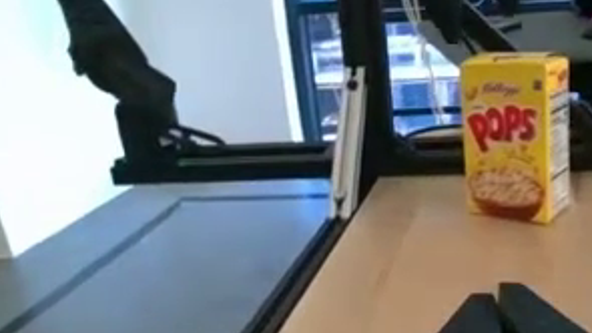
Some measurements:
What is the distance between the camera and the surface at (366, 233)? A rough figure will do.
Roughly 0.5 m.

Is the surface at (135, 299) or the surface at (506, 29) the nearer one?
The surface at (506, 29).

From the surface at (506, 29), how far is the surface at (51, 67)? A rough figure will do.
Roughly 2.5 m.

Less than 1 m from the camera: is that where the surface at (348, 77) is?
Yes.

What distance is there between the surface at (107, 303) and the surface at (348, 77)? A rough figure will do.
Roughly 2.0 m.

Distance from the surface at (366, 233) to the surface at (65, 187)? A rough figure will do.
Roughly 2.9 m.

